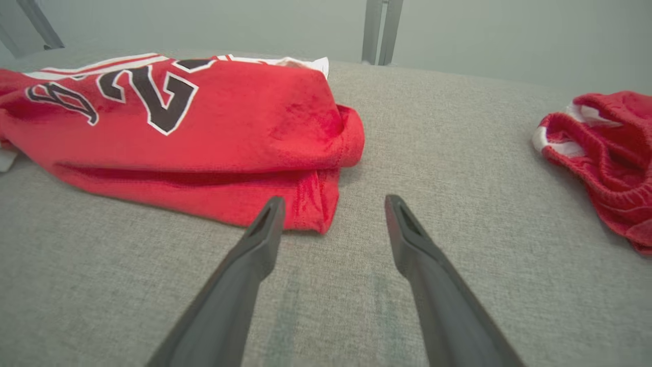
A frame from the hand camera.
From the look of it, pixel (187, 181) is 0.173 m from the camera.
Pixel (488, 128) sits 0.238 m from the camera.
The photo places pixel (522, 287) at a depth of 0.141 m.
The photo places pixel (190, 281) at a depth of 0.143 m.
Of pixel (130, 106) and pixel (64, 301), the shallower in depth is pixel (64, 301).
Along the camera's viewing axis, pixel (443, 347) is 0.060 m out.
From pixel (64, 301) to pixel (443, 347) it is 0.198 m.
